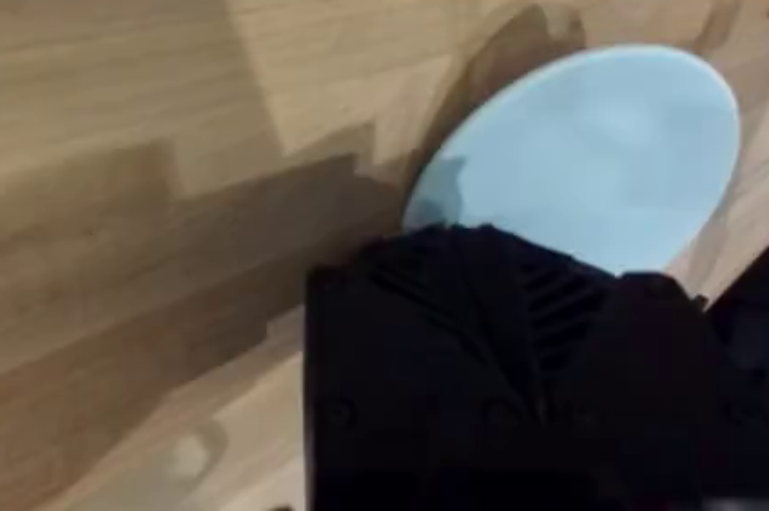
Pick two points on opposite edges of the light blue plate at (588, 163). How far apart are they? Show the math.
Actual size ≈ 7.9 cm
Edge pixels: (465, 122), (729, 179)
Size in the image = √((729 - 465)² + (179 - 122)²) = 270 px
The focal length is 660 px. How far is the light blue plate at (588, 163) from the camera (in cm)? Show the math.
Distance from the camera = focal length × actual size / size in the image = 660 × 7.9 / 270 = 19.3 cm
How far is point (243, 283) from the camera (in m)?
0.16
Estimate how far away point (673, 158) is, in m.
0.18
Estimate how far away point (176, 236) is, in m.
0.14
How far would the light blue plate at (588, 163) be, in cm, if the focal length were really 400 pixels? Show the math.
Distance from the camera = focal length × actual size / size in the image = 400 × 7.9 / 270 = 11.7 cm
